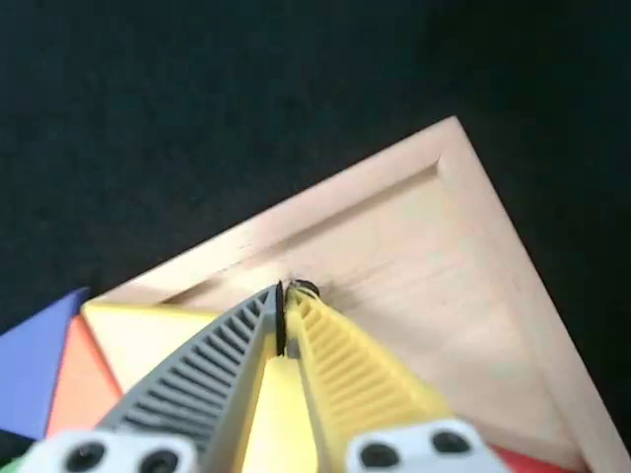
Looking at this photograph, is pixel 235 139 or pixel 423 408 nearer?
pixel 423 408

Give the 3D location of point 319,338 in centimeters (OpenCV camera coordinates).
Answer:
(0.4, 2.6, 10.7)

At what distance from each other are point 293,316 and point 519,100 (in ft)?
0.28

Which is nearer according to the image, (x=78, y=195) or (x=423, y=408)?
(x=423, y=408)

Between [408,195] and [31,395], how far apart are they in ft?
0.40

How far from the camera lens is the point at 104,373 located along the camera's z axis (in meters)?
0.13

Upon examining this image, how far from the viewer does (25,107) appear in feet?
0.45

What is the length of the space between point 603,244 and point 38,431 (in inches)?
6.61

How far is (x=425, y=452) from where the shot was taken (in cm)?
7.1

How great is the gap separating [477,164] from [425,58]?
3.3 centimetres

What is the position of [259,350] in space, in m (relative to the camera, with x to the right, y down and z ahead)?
(-0.011, 0.028, 0.106)

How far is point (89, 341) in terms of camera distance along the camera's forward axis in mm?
129

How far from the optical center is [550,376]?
0.397 feet

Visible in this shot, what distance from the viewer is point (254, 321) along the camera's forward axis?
0.357 ft

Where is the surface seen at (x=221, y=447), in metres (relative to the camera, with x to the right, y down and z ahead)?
(-0.014, 0.037, 0.078)

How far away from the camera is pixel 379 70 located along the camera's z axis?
0.414ft

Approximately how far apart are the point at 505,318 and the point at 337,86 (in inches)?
3.10

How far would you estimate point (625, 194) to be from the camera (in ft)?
0.40

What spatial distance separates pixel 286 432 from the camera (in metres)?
0.13

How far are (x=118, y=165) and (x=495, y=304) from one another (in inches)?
4.50

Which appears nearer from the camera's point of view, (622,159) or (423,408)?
(423,408)
